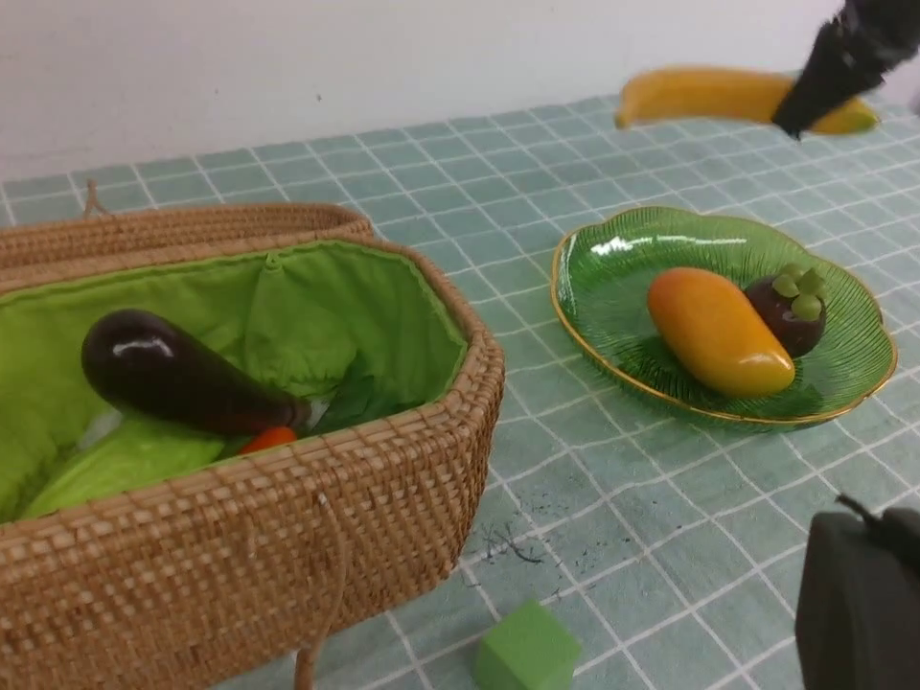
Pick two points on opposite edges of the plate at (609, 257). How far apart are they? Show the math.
Actual size ≈ 24.6 cm
Edges: (552, 279), (897, 356)
Size in the image = sqrt((897 - 552)^2 + (356 - 279)^2) = 353 px
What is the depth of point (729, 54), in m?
1.007
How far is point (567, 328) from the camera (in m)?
0.576
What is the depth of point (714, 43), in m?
0.985
